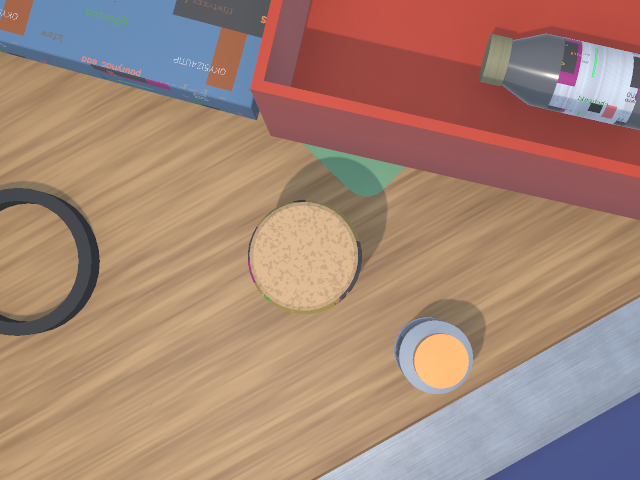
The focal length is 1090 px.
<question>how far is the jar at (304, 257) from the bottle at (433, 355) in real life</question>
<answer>9.7 cm</answer>
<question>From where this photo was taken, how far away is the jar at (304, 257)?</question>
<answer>56.2 cm</answer>
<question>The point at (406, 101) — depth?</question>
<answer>69.9 cm</answer>
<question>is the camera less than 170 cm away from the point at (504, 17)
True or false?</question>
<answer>true</answer>
